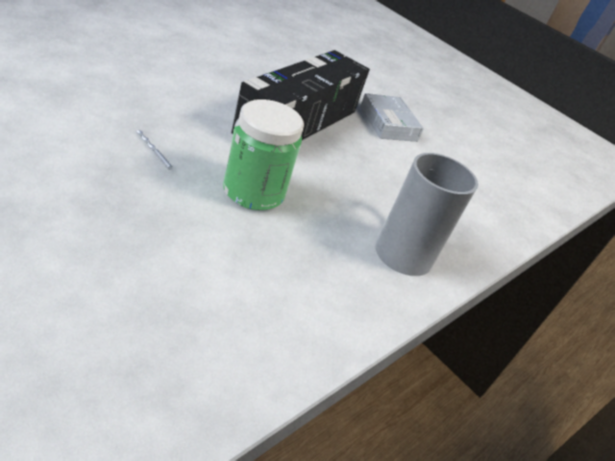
- How far off is the jar at column 262, row 155 from whoever took this picture? In cm, please.
= 54.9
- Of the box at column 391, row 117 and the mug at column 425, row 213, is the latter farther from the camera? (yes/no)
= no
- Nearer to camera: point column 356, row 81, or point column 224, row 165?
= point column 224, row 165
- Checking: how far is point column 297, row 132 from my camera right now? In cm, please.
= 55.1
- Say the depth of point column 380, row 238. In cm, please.
= 59.6
- Is the gap between the camera and point column 229, row 169 smaller than 120 centimeters? (yes/no)
= yes
